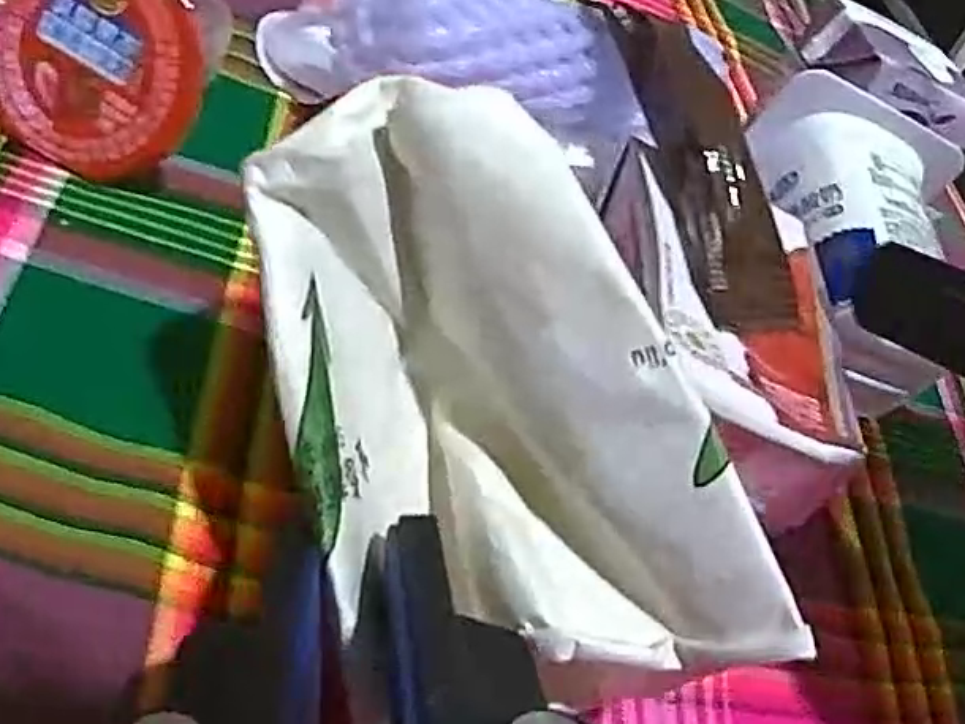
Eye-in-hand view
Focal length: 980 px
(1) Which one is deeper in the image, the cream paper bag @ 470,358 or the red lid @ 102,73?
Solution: Between the red lid @ 102,73 and the cream paper bag @ 470,358, the greater distance from the camera belongs to the red lid.
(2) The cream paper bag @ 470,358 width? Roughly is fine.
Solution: A grasp on the cream paper bag @ 470,358 requires a jaw opening of about 5 centimeters.
